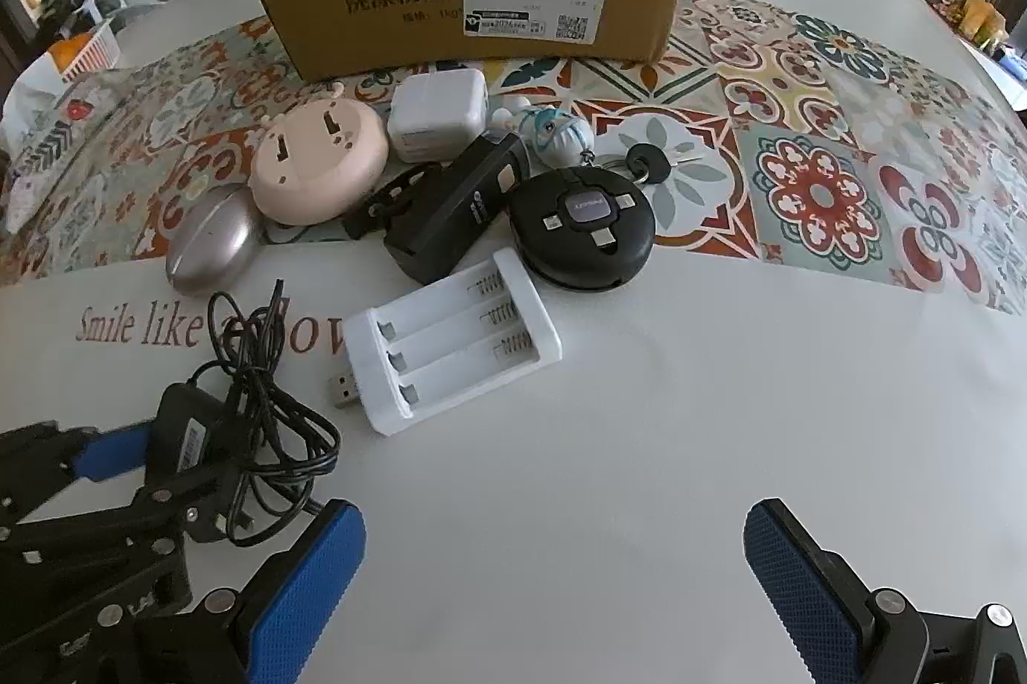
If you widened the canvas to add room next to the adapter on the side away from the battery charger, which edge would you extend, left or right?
Left.
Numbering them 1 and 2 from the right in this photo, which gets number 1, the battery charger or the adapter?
The battery charger.
